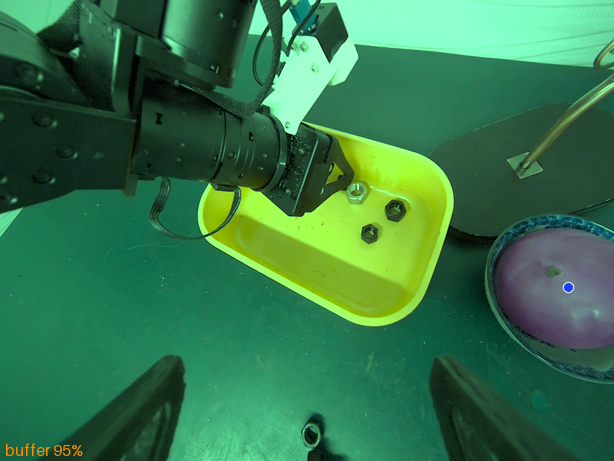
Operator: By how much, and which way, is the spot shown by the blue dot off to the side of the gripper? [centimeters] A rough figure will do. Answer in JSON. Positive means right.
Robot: {"right_cm": 19}
